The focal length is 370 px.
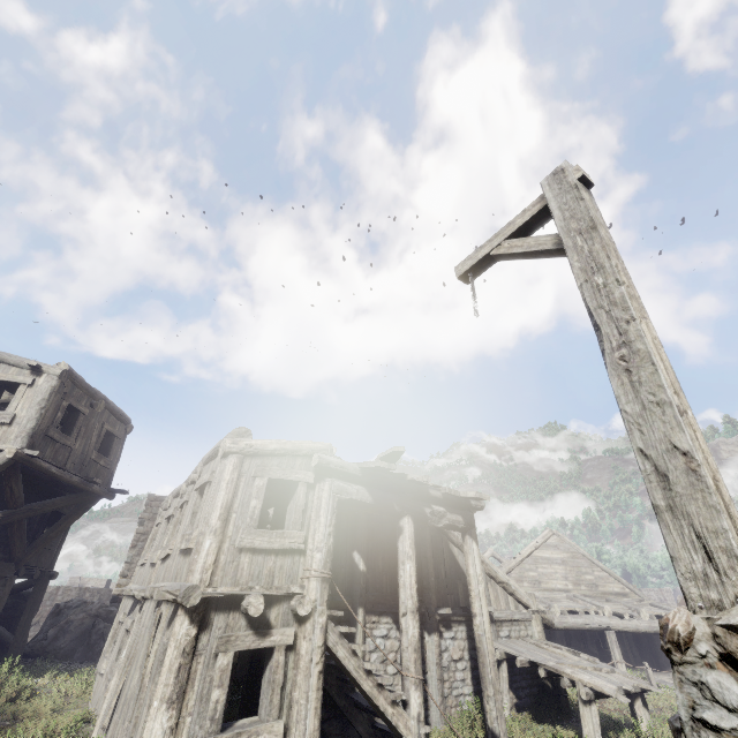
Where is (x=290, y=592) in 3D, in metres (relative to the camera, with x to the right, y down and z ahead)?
(-1.46, 4.14, 6.84)

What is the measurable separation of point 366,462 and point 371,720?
5825mm

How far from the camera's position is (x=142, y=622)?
26.8 ft

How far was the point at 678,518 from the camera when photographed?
75.7 inches

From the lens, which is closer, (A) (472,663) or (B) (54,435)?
(A) (472,663)

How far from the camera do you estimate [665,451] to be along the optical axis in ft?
6.78

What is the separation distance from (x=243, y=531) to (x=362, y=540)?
435 centimetres

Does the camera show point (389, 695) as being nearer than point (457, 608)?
Yes

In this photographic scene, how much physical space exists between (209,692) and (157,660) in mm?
1102

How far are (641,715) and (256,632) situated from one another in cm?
1059

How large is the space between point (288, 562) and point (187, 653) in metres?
2.06

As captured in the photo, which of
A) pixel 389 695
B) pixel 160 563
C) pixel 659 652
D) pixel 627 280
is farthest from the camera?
pixel 659 652

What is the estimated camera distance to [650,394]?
7.32 ft

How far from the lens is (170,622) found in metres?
6.18

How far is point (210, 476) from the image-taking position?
24.6 ft

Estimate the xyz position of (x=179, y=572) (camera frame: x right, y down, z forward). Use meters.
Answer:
(-3.70, 3.97, 7.20)

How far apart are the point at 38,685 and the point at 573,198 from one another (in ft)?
59.6

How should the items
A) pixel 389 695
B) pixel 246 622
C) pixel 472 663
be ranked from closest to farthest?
pixel 246 622 < pixel 389 695 < pixel 472 663

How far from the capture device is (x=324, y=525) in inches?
300

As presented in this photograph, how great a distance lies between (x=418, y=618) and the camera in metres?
7.88

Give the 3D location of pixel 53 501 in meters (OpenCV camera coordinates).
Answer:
(-10.81, 4.53, 12.65)

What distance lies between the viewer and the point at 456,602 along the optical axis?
11.3 meters
